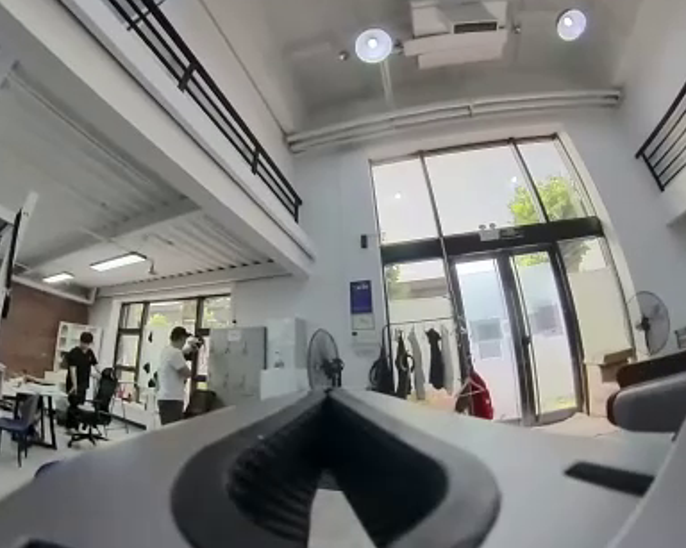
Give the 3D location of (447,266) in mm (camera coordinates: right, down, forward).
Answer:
(1532, -96, 3848)

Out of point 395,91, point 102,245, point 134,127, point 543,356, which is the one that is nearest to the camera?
point 134,127

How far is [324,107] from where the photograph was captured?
4797 millimetres

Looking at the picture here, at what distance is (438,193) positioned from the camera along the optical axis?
4244 mm

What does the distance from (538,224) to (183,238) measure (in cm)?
530.1

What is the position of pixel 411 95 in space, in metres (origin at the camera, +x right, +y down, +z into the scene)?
(1.284, -3.201, 4.251)

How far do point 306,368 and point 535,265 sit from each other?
3747 millimetres

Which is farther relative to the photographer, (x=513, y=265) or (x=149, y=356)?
(x=149, y=356)

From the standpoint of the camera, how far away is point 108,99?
1.022 m

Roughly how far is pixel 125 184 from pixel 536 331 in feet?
17.551

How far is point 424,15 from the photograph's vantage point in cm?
274.3

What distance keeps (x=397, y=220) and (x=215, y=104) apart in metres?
3.028

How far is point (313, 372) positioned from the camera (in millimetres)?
3387

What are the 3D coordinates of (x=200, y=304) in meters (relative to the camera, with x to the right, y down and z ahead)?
(-2.634, 0.591, 4.634)

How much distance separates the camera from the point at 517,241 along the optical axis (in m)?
3.818

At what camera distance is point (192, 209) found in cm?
232.7

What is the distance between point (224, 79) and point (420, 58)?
9.480ft

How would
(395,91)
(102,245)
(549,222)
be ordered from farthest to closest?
(395,91) → (549,222) → (102,245)

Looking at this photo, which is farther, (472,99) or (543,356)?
(472,99)

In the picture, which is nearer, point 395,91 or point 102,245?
point 102,245

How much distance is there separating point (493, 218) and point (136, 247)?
5.436 m

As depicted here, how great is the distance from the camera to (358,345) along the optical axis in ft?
11.750

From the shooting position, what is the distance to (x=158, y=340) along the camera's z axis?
457.8cm
